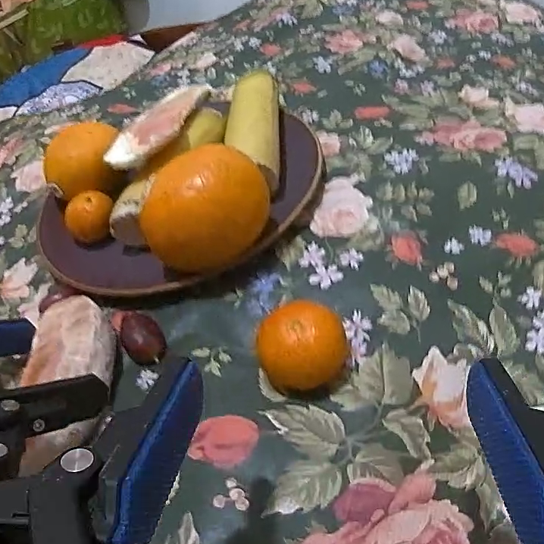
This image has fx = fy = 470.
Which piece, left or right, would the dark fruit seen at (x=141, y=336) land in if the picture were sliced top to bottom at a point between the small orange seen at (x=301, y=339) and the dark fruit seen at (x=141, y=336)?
Left.
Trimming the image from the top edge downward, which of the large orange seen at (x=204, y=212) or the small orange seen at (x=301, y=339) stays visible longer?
The small orange.
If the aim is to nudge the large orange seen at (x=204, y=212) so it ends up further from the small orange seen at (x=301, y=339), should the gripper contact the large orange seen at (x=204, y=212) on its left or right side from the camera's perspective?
Right.
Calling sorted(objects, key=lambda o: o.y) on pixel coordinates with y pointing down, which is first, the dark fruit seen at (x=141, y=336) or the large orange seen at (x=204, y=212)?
The large orange.
